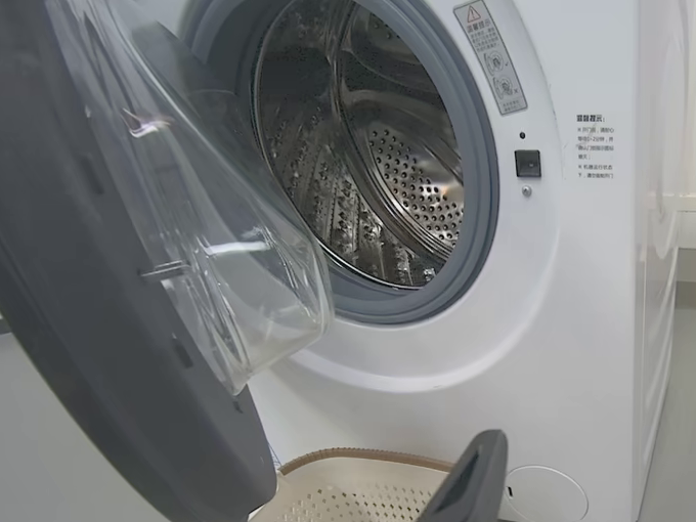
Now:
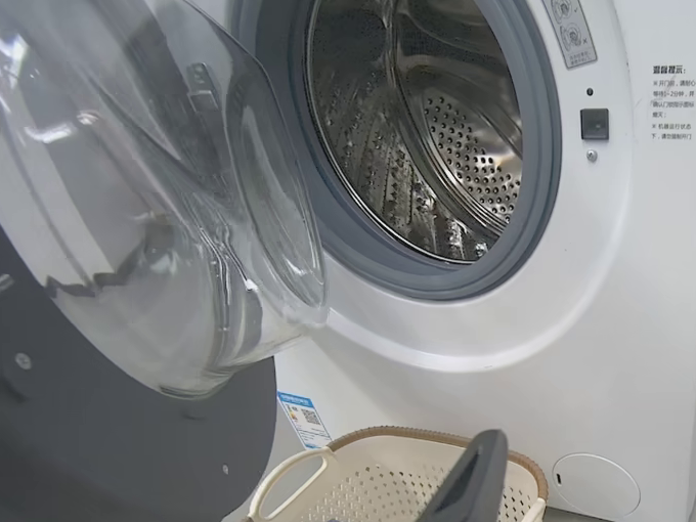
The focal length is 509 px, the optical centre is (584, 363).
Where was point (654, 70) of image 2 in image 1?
[577, 118]
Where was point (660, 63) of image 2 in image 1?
[582, 113]
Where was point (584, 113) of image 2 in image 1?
[518, 153]
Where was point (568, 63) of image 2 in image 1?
[502, 110]
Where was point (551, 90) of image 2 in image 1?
[487, 133]
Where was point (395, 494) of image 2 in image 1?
[348, 516]
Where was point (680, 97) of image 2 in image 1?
[601, 142]
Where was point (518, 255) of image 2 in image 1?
[464, 279]
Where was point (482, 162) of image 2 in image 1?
[428, 191]
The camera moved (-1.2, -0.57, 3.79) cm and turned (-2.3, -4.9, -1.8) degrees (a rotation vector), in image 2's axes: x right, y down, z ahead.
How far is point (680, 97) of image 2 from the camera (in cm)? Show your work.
Same point in image 1: (601, 142)
Lens distortion: small
Corrected for the turn = (601, 142) rotated by (2.3, 4.9, 1.8) degrees = (653, 117)
Shift in x = 653 - 680 = -27 px
Pixels from centre = 653 - 584 = 69 px
Depth = (focal length × move right - pixels from centre × move ahead) / shift = (509 × (-1.2) - 69 × 3.79) / (-27) = (-610.8 - 261.51) / (-27) = -872.31 / (-27) = 32.3 cm
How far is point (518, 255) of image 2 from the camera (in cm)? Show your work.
Same point in image 1: (464, 279)
Lens distortion: small
Corrected for the turn = (464, 279) rotated by (2.3, 4.9, 1.8) degrees = (511, 256)
Shift in x = 511 - 518 = -7 px, too small to triangulate
Depth by eye ≈ 45.5 cm
